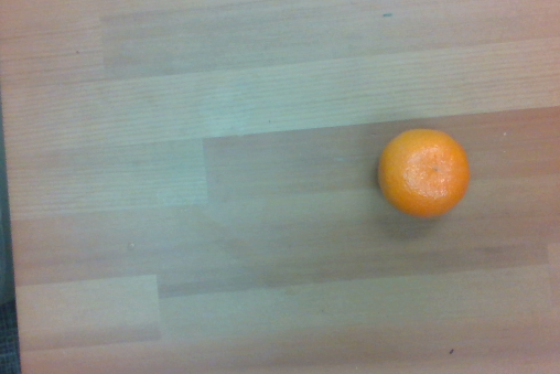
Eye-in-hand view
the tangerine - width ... 0.05 meters
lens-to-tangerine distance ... 0.38 meters
